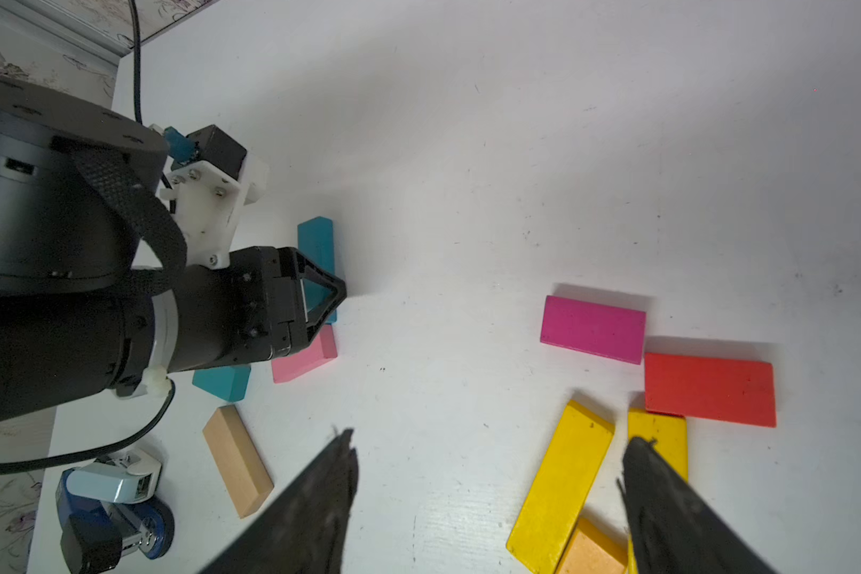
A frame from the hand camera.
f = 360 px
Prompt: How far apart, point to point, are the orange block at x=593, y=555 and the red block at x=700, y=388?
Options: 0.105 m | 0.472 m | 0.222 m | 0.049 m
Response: 0.105 m

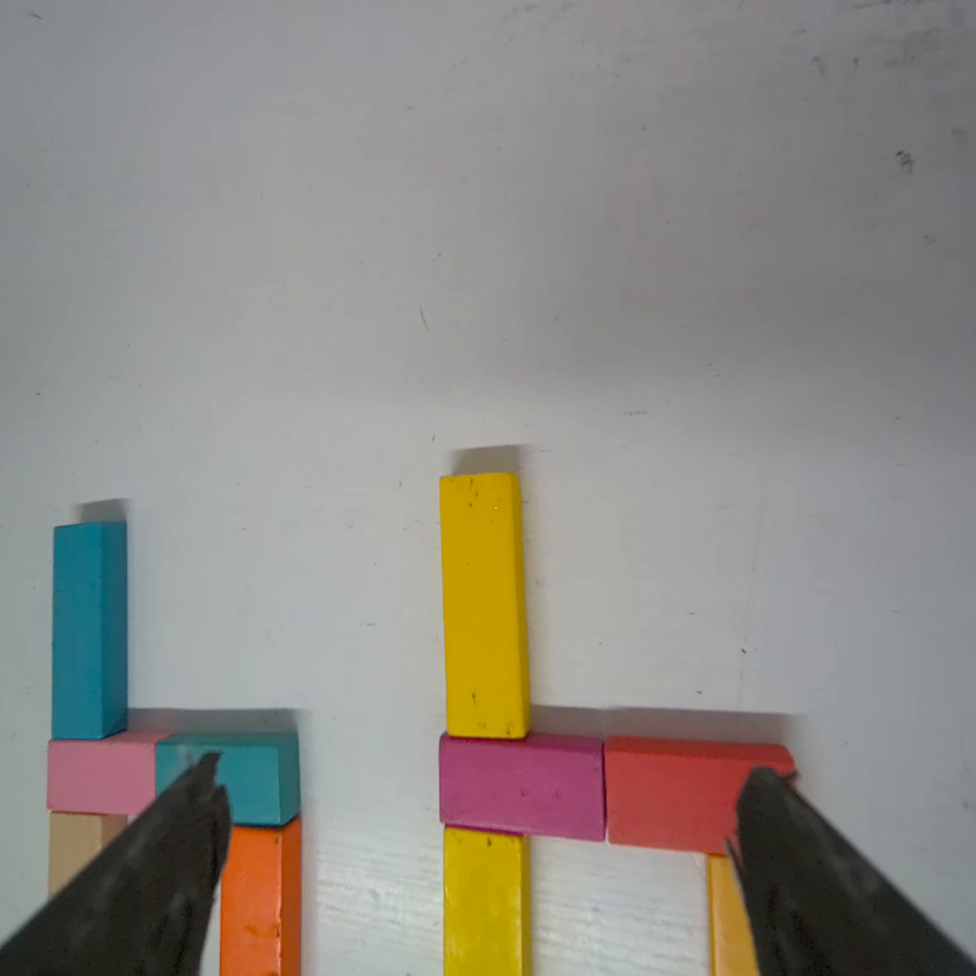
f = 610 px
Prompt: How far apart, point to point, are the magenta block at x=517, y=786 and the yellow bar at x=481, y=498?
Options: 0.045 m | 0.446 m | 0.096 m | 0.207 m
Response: 0.096 m

